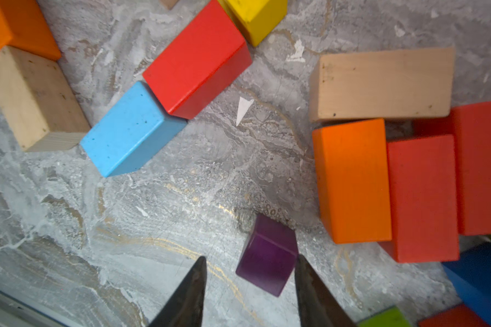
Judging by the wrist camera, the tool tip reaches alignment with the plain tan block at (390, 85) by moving up.
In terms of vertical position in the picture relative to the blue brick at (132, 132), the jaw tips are further down.
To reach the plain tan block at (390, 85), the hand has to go right.
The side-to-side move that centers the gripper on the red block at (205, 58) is 0.027 m left.
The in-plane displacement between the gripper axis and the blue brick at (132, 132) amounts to 0.076 m left and 0.052 m up.
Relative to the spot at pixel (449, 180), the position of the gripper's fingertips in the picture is lower.
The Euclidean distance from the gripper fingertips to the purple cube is 0.014 m.
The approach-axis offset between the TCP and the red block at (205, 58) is 0.054 m.
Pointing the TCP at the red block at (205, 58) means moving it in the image up.
